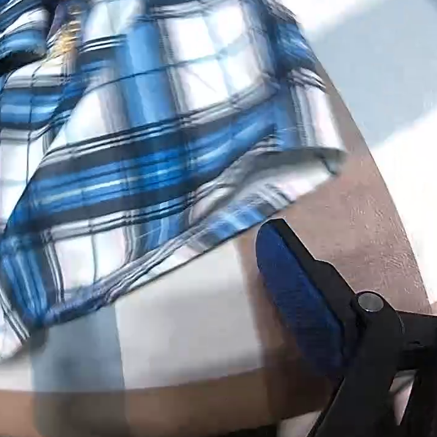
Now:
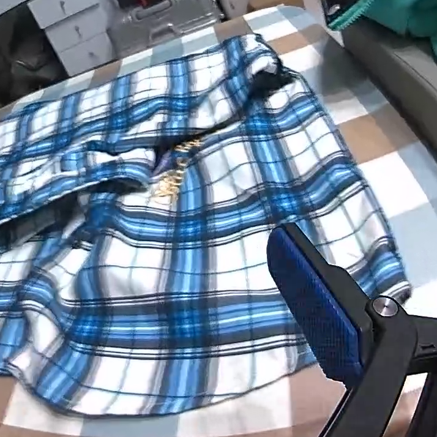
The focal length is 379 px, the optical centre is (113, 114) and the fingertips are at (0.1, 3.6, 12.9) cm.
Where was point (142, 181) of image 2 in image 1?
[32, 49]
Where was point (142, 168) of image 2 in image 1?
[29, 34]
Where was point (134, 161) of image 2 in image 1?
[19, 29]
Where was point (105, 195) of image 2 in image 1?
out of view
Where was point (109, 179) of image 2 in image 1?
out of view
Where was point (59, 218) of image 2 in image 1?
out of view
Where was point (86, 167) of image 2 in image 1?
out of view
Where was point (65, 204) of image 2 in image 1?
out of view
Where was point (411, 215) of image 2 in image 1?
out of view
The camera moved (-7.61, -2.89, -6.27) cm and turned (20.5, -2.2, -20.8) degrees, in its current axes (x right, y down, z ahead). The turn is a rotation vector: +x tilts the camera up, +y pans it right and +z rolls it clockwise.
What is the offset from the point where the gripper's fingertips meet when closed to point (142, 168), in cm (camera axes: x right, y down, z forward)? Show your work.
Same point in image 1: (29, 34)
Lens distortion: small
With the camera's turn undone = (29, 34) rotated by (-20.5, 2.2, 20.8) degrees = (54, 147)
Disparity in x = 54 − 142 = -88 px
Pixels from centre = 54 − 113 = -59 px
Depth = (focal length × move right − pixels from centre × move ahead) / disparity = (379 × (-7.61) − (-59) × (-6.27)) / (-88) = (-2884.19 − 369.93) / (-88) = -3254.12 / (-88) = 37.0 cm
Right of the camera = (x − centre x) × depth / focal length = (142 − 113) × 37.0 / 379 = 2.8 cm
Down from the camera = (y − centre y) × depth / focal length = (168 − 114) × 37.0 / 379 = 5.3 cm
Offset = (right, down, depth) − fingertips = (2.8, 5.3, 37.0) − (0.1, 3.6, 12.9) = (2.7, 1.7, 24.1) cm
If I closed now, would that point be between the fingertips? no
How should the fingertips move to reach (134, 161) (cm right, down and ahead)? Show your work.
Same point in image 1: (19, 29)
Lens distortion: small
With the camera's turn undone = (19, 29) rotated by (-20.5, 2.2, 20.8) degrees = (47, 139)
Disparity in x = 47 − 134 = -87 px
Pixels from centre = 47 − 113 = -66 px
Depth = (focal length × move right − pixels from centre × move ahead) / disparity = (379 × (-7.61) − (-66) × (-6.27)) / (-87) = (-2884.19 − 413.82) / (-87) = -3298.01 / (-87) = 37.9 cm
Right of the camera = (x − centre x) × depth / focal length = (134 − 113) × 37.9 / 379 = 2.1 cm
Down from the camera = (y − centre y) × depth / focal length = (161 − 114) × 37.9 / 379 = 4.7 cm
Offset = (right, down, depth) − fingertips = (2.1, 4.7, 37.9) − (0.1, 3.6, 12.9) = (2.0, 1.1, 25.0) cm
If I closed now, would that point be between the fingertips? no
